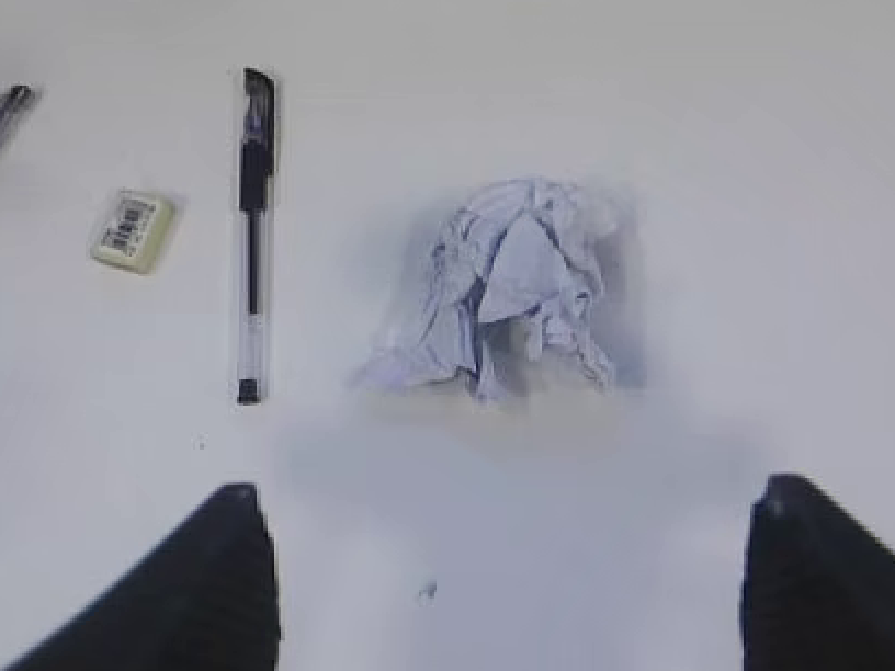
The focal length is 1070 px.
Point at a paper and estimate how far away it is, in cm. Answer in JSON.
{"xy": [514, 259], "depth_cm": 38.1}
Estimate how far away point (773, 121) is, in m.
0.426
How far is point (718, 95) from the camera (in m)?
0.434
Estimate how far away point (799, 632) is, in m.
0.100
